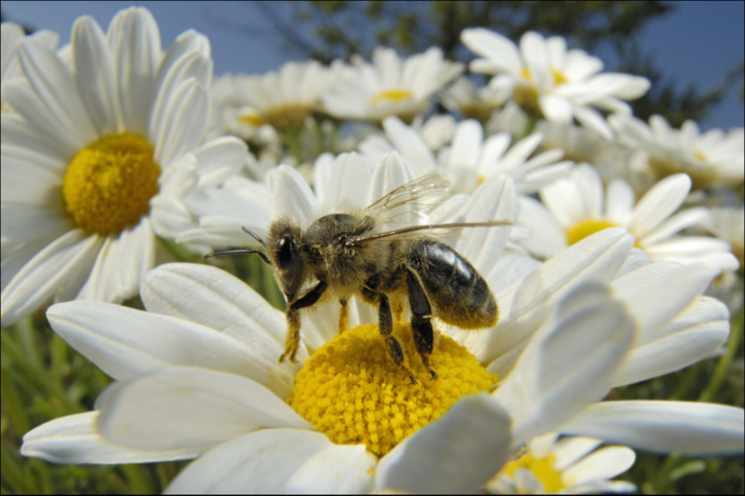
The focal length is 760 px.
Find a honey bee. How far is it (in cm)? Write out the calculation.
Pixel: (379, 269)
Edges: (206, 256), (490, 291)
Apparent size = sqrt((490 - 206)^2 + (291 - 256)^2) = 286 px
Actual size: about 1.9 cm
Distance from the camera = focal length * actual size / apparent size = 760 * 1.9 / 286 = 5.0 cm
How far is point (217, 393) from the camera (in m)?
0.036
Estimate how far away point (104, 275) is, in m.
0.060
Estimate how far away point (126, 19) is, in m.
0.065
